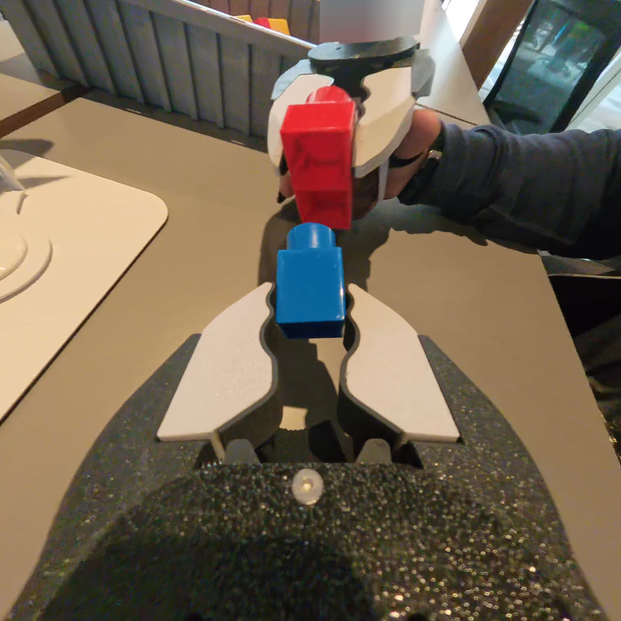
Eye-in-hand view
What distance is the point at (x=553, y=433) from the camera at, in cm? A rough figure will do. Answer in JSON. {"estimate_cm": 20}
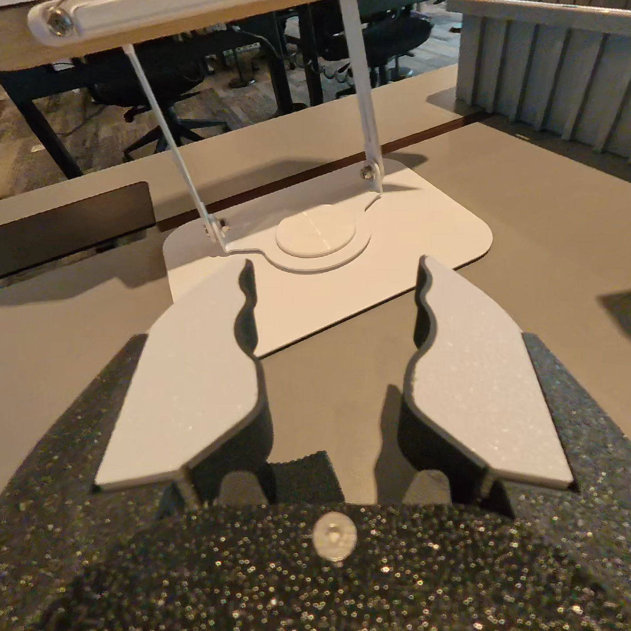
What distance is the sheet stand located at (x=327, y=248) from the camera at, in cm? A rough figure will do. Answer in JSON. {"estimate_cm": 26}
